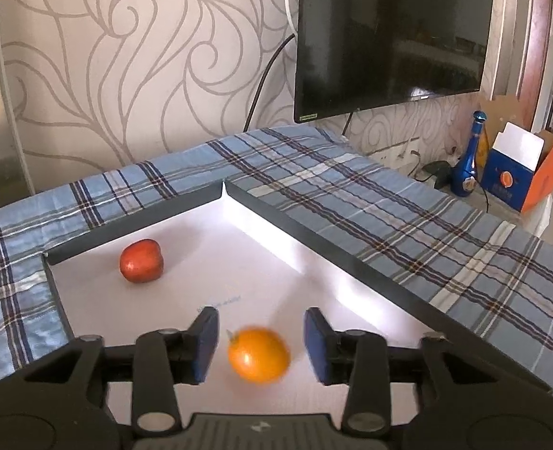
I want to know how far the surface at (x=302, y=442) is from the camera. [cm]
5.2 cm.
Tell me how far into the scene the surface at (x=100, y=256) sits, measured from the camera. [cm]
25.5 cm.
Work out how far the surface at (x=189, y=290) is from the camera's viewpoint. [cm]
25.5 cm.
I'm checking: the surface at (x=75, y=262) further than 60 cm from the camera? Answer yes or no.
No.
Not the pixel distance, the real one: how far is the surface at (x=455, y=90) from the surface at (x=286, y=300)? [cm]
104.1 cm.
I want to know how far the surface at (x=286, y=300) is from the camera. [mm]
252 mm.
